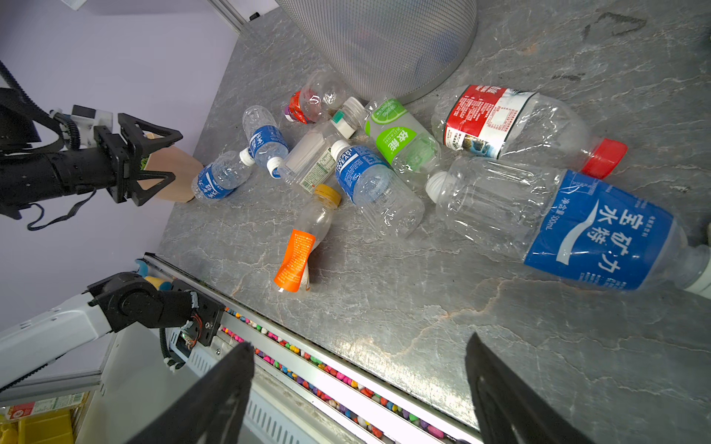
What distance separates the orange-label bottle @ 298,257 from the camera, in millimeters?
about 329 mm

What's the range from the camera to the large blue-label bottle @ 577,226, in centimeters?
about 20.2 cm

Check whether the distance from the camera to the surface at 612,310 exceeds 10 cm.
yes

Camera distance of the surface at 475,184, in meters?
about 0.246 m

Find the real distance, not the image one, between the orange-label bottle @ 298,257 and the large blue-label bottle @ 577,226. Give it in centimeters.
about 28.9 cm

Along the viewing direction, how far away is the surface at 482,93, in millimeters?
about 271 mm

